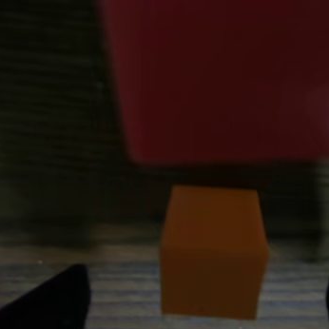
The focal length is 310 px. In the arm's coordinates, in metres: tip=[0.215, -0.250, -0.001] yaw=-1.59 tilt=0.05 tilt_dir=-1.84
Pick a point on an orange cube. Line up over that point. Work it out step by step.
Orange cube: pixel (213, 252)
Where the gripper would land: (205, 256)
Error right in the image ≈ 0.002 m
Error up in the image ≈ 0.027 m
Image right, in the arm's axes = (cos(yaw), sin(yaw)) = (cos(-1.59), sin(-1.59)) = (-0.019, -1.000)
Image up, in the arm's axes = (-sin(yaw), cos(yaw)) = (1.000, -0.019)
Move = error right * image right + error up * image up = 0.002 * (-0.019, -1.000) + 0.027 * (1.000, -0.019) = (0.027, -0.003) m
Target = tip + move = (0.215, -0.250) + (0.027, -0.003) = (0.242, -0.253) m
Length of the move = sqrt(0.027^2 + (-0.003)^2) = 0.027 m
Lined up to begin with (within 0.02 m)? 0.027 >= 0.02, so no
